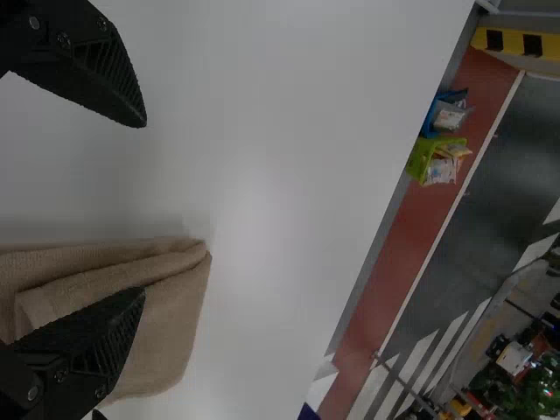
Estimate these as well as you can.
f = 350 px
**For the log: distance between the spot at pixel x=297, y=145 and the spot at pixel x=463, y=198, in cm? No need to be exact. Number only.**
301

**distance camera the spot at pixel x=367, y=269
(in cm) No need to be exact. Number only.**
252

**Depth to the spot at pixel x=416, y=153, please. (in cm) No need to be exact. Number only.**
193

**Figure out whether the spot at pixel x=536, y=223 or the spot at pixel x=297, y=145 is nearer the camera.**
spot at pixel x=297, y=145

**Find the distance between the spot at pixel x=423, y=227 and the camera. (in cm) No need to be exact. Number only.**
276

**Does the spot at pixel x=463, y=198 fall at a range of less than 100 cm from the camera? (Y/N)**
N

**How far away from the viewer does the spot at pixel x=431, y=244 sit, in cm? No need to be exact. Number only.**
304

